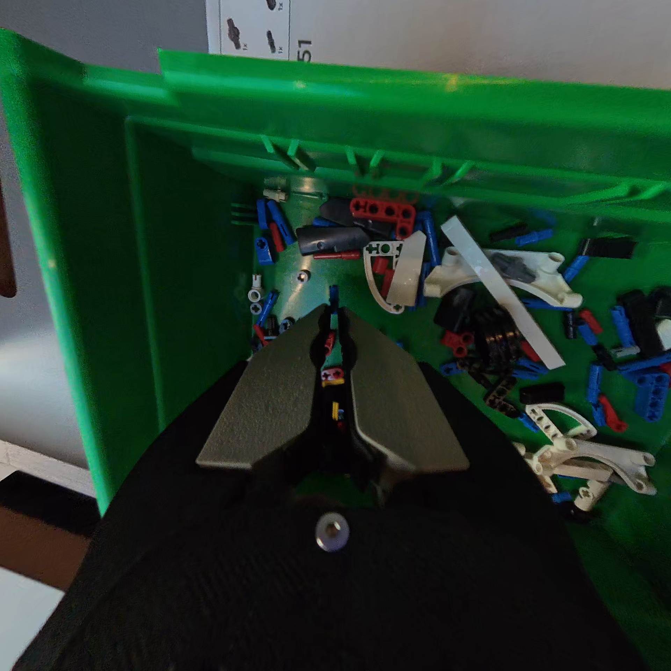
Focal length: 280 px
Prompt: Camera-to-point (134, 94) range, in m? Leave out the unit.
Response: 0.064

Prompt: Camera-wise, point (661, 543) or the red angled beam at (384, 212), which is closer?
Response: red angled beam at (384, 212)

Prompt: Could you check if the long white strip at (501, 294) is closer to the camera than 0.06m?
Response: no

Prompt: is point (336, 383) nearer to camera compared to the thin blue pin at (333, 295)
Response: no

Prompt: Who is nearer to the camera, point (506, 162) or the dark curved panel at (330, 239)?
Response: point (506, 162)

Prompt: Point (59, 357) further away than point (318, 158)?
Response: yes

